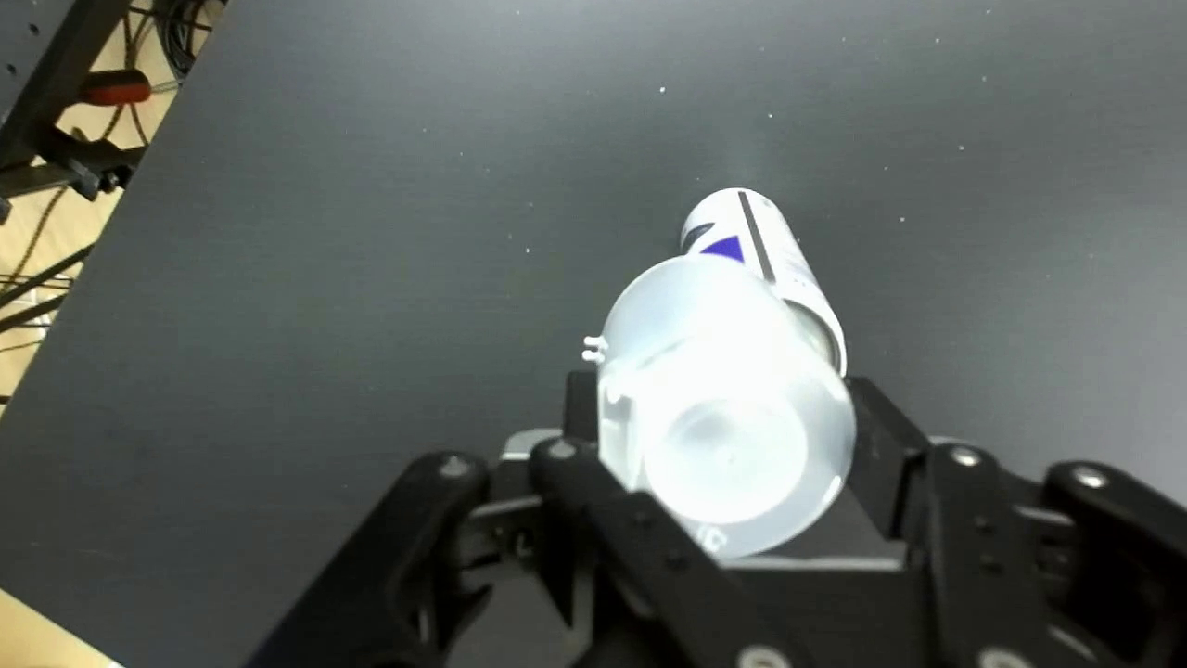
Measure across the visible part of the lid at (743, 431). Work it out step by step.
True size ≈ 7.7 cm
Opposite edges: (615, 304), (823, 511)
Apparent size = sqrt((823 - 615)^2 + (511 - 304)^2) = 293 px
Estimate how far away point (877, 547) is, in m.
0.471
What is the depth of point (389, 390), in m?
0.469
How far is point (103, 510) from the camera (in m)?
0.552
